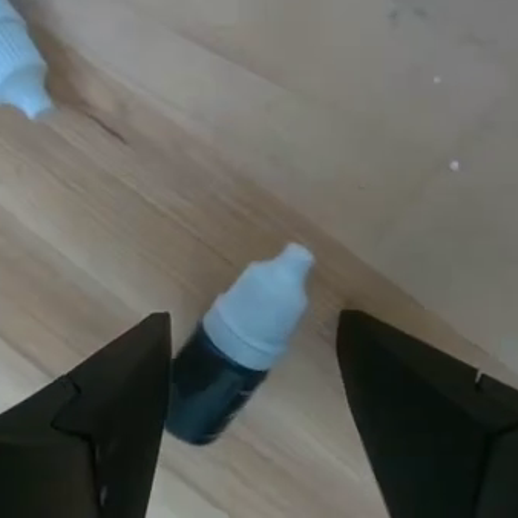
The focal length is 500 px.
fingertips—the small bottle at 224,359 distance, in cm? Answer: 1.0 centimetres from the fingertips.
